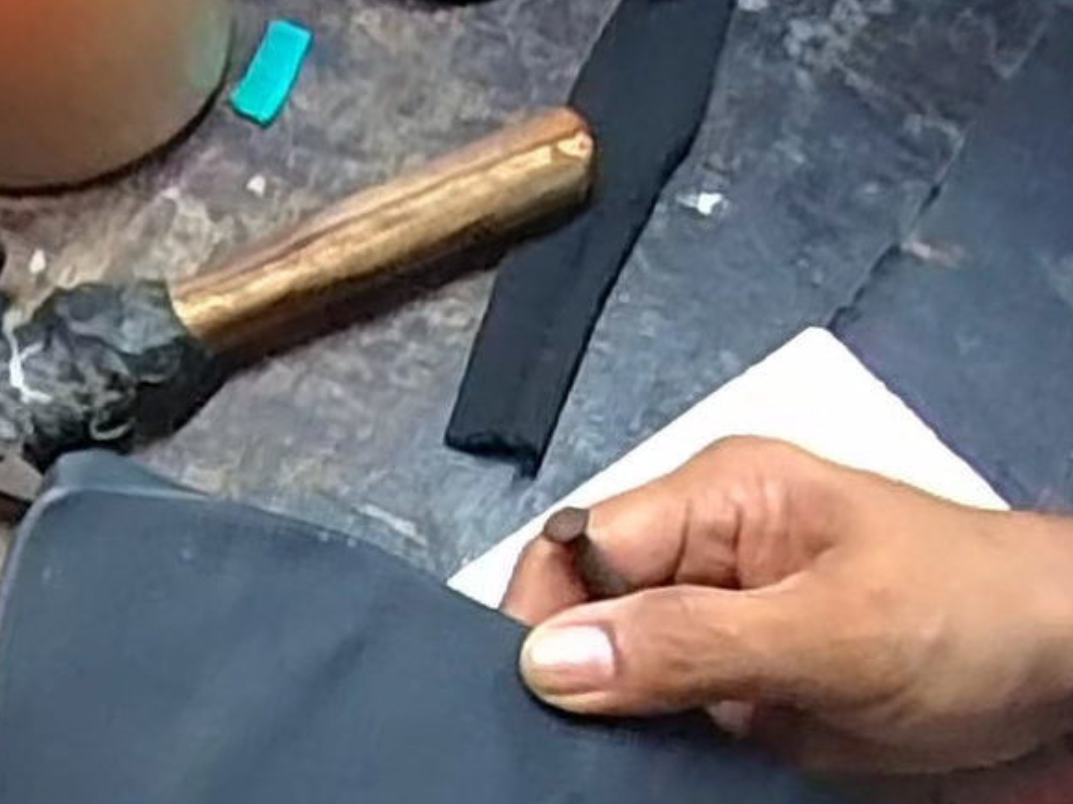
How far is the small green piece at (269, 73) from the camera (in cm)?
43.6
